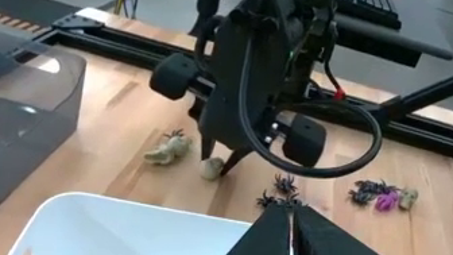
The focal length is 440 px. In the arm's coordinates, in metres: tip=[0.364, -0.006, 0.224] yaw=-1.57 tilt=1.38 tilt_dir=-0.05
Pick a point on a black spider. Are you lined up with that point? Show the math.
Black spider: at (285, 186)
Going straight down, the gripper lands: below the picture
Error right in the picture ≈ 0.081 m
Error up in the picture ≈ 0.324 m
Picture right, in the arm's axes = (cos(yaw), sin(yaw)) = (cos(-1.57), sin(-1.57)) = (0.001, -1.000)
Picture up, in the arm's axes = (-sin(yaw), cos(yaw)) = (1.000, 0.001)
Move = error right · picture right + error up · picture up = 0.081 · (0.001, -1.000) + 0.324 · (1.000, 0.001) = (0.324, -0.081) m
Target = tip + move = (0.364, -0.006) + (0.324, -0.081) = (0.688, -0.087) m
Distance to move = √(0.324² + (-0.081)²) = 0.334 m
Lined up (within 0.02 m)? 0.334 ≥ 0.02, so no
